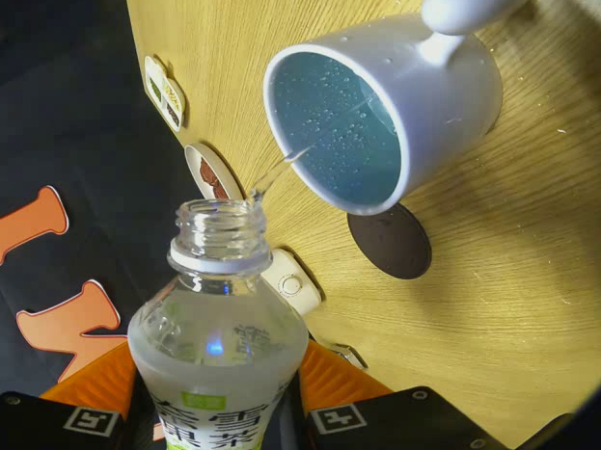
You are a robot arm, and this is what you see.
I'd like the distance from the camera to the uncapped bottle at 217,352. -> 0.085 metres.
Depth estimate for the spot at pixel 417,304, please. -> 0.301 metres.
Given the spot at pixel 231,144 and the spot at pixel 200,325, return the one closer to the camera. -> The spot at pixel 200,325.
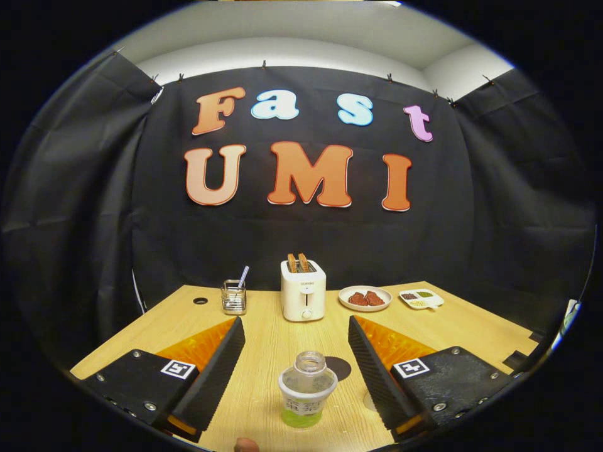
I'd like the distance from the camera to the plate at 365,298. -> 0.639 metres.
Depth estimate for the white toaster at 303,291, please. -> 0.487 metres.
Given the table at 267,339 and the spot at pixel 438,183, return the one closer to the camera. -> The table at 267,339.
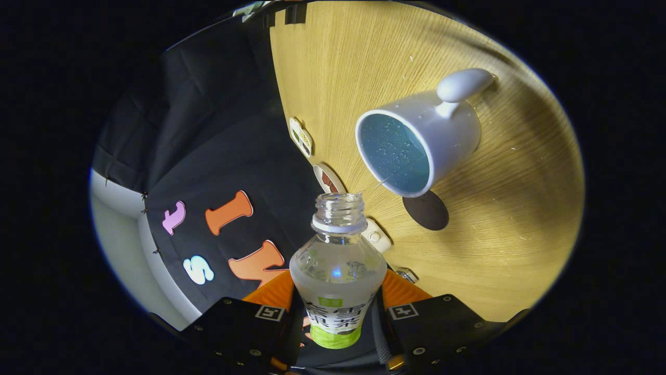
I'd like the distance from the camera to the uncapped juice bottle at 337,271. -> 0.086 metres.
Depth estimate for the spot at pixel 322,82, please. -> 0.267 metres.
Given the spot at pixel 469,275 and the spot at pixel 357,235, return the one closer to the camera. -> The spot at pixel 357,235.
